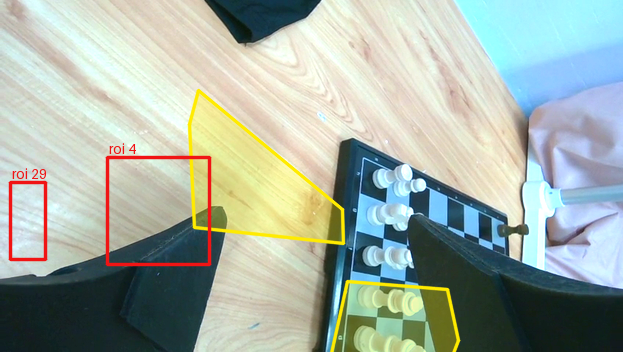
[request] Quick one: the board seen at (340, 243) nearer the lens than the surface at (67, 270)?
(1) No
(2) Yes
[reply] 1
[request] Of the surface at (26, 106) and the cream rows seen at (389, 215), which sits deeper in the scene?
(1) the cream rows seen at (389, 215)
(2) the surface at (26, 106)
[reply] 1
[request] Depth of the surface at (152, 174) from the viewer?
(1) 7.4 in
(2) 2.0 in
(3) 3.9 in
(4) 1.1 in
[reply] 1
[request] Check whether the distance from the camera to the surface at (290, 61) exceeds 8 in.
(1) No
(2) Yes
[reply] 2
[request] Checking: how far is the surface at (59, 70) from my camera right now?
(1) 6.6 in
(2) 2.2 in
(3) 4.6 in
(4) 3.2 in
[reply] 1
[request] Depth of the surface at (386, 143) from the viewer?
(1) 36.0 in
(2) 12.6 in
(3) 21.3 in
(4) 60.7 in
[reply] 2
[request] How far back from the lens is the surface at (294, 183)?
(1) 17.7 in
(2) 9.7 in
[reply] 2
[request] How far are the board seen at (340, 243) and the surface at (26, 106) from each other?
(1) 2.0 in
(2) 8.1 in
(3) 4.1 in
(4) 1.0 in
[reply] 2
